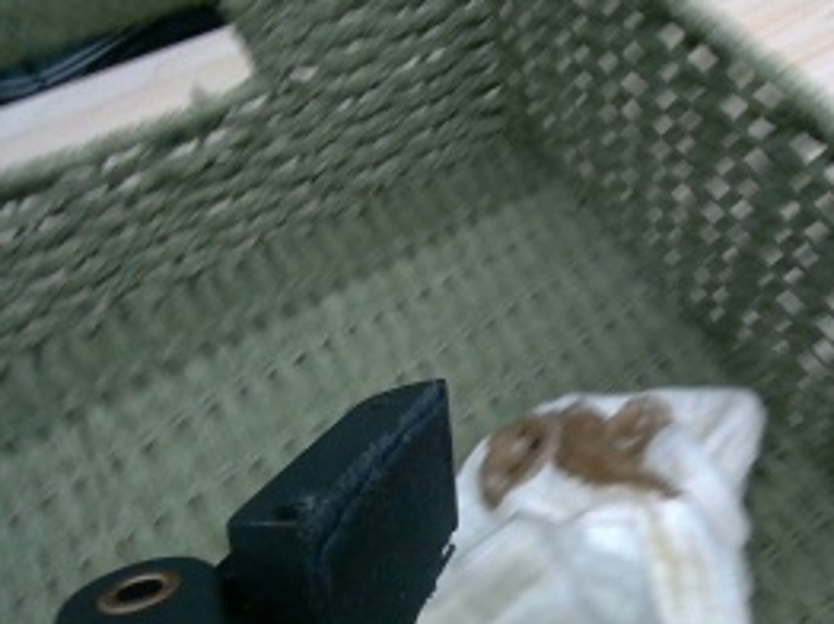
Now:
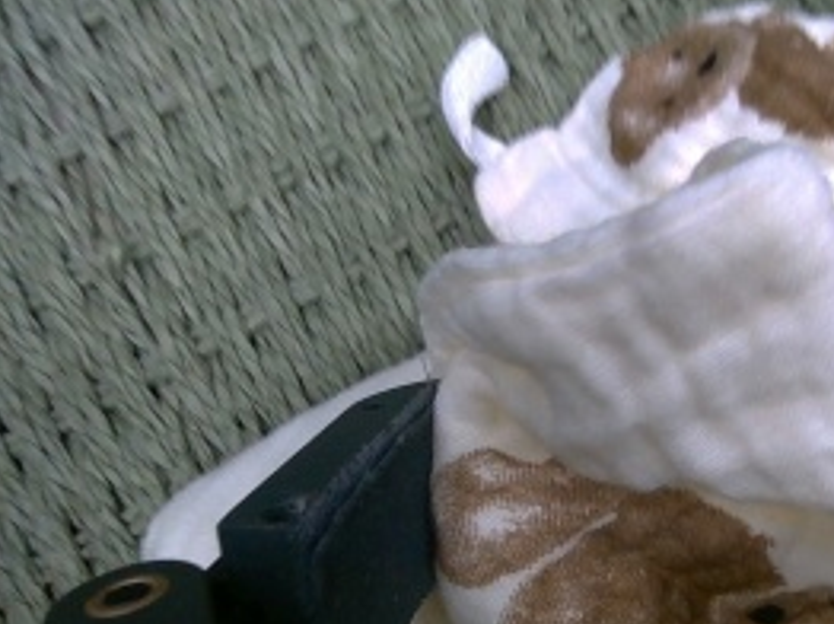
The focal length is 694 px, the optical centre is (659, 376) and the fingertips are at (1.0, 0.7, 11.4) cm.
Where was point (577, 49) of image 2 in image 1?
[463, 428]
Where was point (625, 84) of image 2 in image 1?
[489, 456]
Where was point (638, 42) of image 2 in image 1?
[503, 417]
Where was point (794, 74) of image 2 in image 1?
[583, 449]
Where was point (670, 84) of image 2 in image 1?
[515, 456]
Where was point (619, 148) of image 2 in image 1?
[487, 498]
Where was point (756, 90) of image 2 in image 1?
[562, 459]
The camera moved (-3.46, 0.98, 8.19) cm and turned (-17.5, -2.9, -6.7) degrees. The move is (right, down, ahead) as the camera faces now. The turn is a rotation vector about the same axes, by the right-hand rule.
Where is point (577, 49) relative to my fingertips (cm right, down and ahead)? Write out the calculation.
In image 1: (463, 428)
Lens distortion: small
Without the rotation = (463, 428) rotated by (17.5, 2.9, 6.7) degrees = (503, 192)
Disparity in y = 192 - 49 = 143 px
Pixels from centre = 192 - 376 = -184 px
Depth = (focal length · move down - pixels from centre · move ahead) / disparity = (694 · 0.98 - (-184) · 8.19) / 143 = (680.12 - (-1506.96)) / 143 = 2187.08 / 143 = 15.3 cm
Right of the camera = (x - centre x) · depth / focal length = (577 - 659) · 15.3 / 694 = -1.8 cm
Down from the camera = (y - centre y) · depth / focal length = (49 - 376) · 15.3 / 694 = -7.2 cm
Offset = (right, down, depth) - fingertips = (-1.8, -7.2, 15.3) - (1.0, 0.7, 11.4) = (-2.8, -7.9, 3.9) cm
Between the fingers? no
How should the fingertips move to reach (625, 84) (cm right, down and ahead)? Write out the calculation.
In image 1: (489, 456)
Lens distortion: small
Without the rotation = (489, 456) rotated by (17.5, 2.9, 6.7) degrees = (528, 224)
Disparity in y = 224 - 84 = 140 px
Pixels from centre = 224 - 376 = -152 px
Depth = (focal length · move down - pixels from centre · move ahead) / disparity = (694 · 0.98 - (-152) · 8.19) / 140 = (680.12 - (-1244.88)) / 140 = 1925 / 140 = 13.8 cm
Right of the camera = (x - centre x) · depth / focal length = (625 - 659) · 13.8 / 694 = -0.7 cm
Down from the camera = (y - centre y) · depth / focal length = (84 - 376) · 13.8 / 694 = -5.8 cm
Offset = (right, down, depth) - fingertips = (-0.7, -5.8, 13.8) - (1.0, 0.7, 11.4) = (-1.7, -6.5, 2.4) cm
Between the fingers? no
